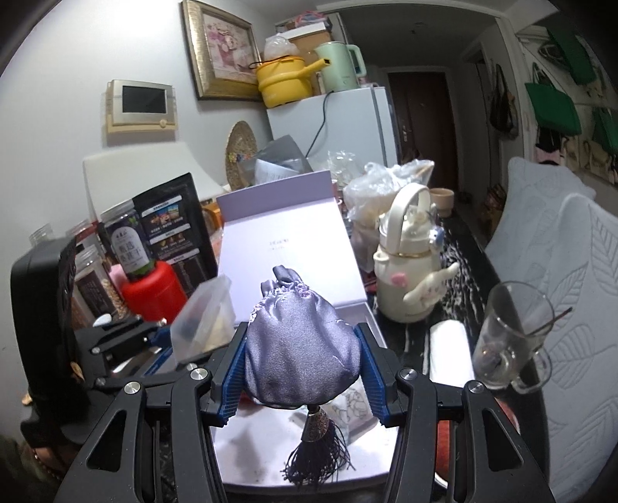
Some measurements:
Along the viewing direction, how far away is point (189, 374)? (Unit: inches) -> Approx. 2.9 in.
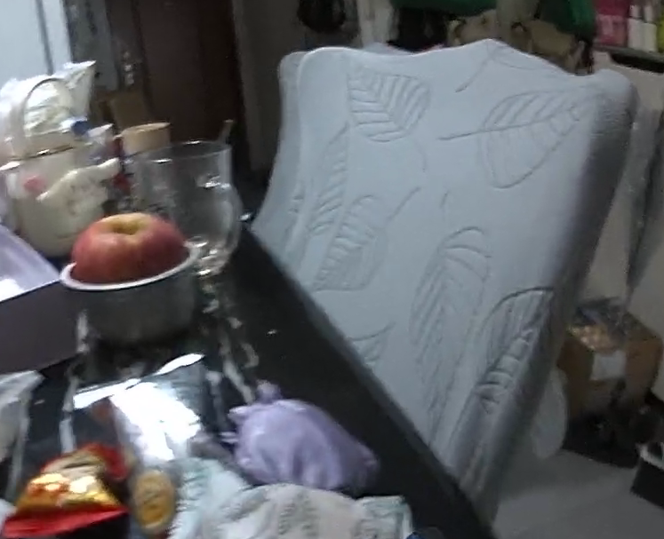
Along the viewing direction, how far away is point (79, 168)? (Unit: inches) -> Approx. 19.9 in.
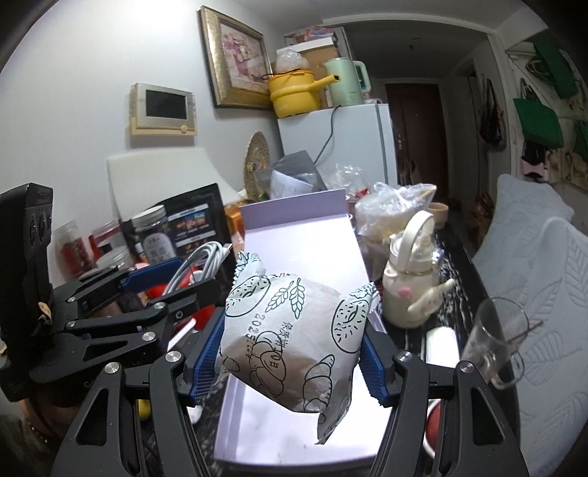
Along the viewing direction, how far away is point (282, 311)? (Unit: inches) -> Approx. 3.4 in.
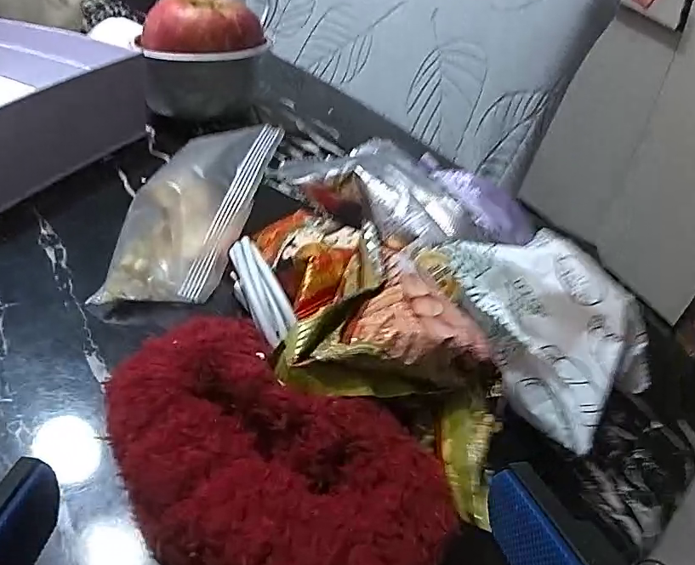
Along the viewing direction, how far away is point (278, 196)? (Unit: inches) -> Approx. 11.0 in.
